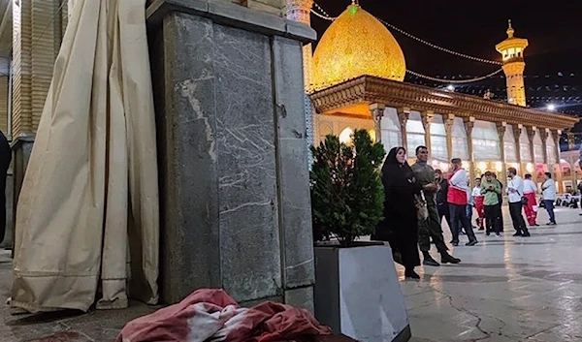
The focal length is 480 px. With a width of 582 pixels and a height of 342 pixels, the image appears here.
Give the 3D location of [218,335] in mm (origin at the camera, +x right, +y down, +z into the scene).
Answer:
(-228, 520, 1499)

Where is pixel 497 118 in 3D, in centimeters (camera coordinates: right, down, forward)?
(805, -204, 1855)

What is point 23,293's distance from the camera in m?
1.95

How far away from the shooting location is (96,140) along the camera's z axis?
7.03ft

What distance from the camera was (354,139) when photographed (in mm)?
3094

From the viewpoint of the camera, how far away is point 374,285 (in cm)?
277

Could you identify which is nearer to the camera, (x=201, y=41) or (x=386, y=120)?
(x=201, y=41)

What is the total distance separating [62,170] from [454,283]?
398 centimetres

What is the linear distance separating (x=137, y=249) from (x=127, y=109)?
0.65m

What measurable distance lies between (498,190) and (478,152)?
804 cm

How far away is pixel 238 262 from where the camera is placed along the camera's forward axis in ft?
7.35

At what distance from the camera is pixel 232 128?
2283 millimetres

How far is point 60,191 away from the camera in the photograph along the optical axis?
2012 mm

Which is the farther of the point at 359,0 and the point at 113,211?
the point at 359,0

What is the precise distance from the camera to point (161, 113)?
222 centimetres

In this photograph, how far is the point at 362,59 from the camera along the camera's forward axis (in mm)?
16297

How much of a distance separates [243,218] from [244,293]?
0.35 metres

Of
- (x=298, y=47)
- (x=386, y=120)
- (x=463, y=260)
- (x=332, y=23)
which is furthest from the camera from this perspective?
(x=332, y=23)

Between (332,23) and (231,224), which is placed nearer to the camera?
(231,224)

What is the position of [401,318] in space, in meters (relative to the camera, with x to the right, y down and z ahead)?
(0.66, 0.89, 2.87)

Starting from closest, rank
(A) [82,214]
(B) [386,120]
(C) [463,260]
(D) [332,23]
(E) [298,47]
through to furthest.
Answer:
(A) [82,214]
(E) [298,47]
(C) [463,260]
(B) [386,120]
(D) [332,23]

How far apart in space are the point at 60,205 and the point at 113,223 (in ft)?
0.74

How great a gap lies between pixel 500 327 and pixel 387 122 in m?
12.1
